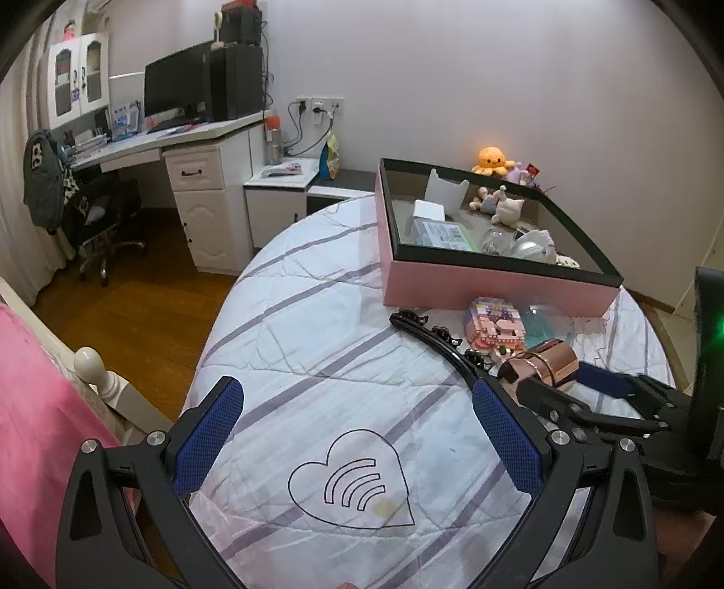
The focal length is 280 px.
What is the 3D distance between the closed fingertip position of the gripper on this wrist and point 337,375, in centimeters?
5.1

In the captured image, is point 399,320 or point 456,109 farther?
point 456,109

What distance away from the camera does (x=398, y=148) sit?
1251 millimetres

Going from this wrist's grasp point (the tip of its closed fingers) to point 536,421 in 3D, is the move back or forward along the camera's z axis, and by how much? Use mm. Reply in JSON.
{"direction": "back", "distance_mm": 59}

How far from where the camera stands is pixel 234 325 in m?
0.202

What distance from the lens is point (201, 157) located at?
865 mm

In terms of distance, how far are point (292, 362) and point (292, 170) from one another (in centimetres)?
114.6

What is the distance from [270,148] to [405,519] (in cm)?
145.0

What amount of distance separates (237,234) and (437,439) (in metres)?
1.231

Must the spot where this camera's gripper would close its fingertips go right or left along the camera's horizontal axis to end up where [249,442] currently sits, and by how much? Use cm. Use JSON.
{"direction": "left", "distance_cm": 6.1}

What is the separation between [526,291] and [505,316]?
39mm

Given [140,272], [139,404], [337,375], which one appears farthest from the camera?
[140,272]

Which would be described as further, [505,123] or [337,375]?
[505,123]

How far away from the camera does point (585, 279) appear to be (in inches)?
8.06

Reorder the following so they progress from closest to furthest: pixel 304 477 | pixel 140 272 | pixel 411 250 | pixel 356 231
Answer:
1. pixel 304 477
2. pixel 411 250
3. pixel 356 231
4. pixel 140 272

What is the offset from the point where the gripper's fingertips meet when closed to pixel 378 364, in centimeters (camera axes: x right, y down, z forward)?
(1.6, 1.1, 5.6)

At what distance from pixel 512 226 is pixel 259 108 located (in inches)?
51.31

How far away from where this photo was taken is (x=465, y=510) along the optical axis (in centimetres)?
11.4

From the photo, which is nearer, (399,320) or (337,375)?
(337,375)

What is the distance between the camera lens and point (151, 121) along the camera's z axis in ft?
3.761

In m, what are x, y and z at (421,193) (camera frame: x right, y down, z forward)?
(0.099, -0.155, 0.387)

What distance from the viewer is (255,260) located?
26.9 centimetres

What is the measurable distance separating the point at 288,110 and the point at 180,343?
121.8 cm

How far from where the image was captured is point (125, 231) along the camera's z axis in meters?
1.336

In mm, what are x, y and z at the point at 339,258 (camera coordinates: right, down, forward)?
(-16, -38, 270)

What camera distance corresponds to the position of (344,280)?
0.811 feet

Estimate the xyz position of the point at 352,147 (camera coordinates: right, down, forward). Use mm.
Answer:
(-14, -767, 1277)
